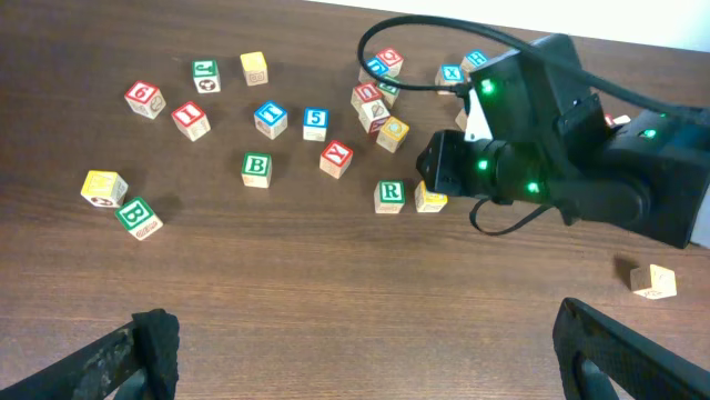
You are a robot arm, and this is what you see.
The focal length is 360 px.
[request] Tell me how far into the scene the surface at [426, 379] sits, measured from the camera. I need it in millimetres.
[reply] 379 millimetres.
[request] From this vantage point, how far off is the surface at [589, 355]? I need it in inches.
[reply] 3.1 inches.
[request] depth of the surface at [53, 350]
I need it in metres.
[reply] 0.344 metres.
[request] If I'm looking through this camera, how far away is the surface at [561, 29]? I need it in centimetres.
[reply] 65.2 centimetres.
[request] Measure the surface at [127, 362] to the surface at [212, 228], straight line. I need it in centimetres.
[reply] 36.2 centimetres.
